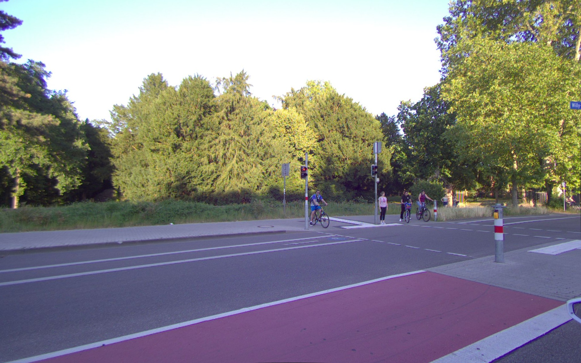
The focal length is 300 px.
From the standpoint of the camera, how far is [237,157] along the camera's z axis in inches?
1369

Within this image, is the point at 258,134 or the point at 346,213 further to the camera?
the point at 258,134

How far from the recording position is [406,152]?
50.1 metres

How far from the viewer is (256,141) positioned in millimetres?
35359

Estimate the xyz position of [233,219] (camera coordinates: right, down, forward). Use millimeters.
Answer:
(-3266, 1889, 16348)

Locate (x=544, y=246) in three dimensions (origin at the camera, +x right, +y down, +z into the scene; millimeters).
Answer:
(6966, 1668, 8230)

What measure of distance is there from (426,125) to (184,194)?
40.0 m

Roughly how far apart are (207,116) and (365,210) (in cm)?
2330

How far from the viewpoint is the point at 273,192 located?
34.3 m

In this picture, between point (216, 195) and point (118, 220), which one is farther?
point (216, 195)

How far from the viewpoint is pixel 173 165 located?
3041 cm

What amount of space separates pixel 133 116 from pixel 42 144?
10.9 metres

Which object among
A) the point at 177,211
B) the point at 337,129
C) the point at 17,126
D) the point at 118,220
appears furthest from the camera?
the point at 337,129

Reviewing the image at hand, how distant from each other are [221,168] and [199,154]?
3079 mm

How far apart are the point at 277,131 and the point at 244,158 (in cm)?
630

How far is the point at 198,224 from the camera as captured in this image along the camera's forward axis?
14119 millimetres

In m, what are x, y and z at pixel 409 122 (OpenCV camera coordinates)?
(18.41, -9.20, 46.97)

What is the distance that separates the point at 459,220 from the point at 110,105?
152 feet

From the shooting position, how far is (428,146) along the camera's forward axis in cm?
4802

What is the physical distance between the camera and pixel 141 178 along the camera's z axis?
32896 millimetres

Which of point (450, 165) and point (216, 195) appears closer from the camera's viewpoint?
point (216, 195)

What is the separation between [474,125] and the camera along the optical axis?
24.9m

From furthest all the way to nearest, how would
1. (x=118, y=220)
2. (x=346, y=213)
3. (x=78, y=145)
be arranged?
(x=78, y=145)
(x=346, y=213)
(x=118, y=220)
